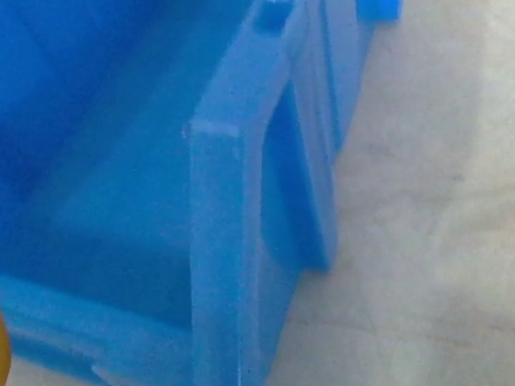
Relative to where the hand is now, is the blue tray at (110,7) left or right?
(A) left
(B) right
Answer:
A
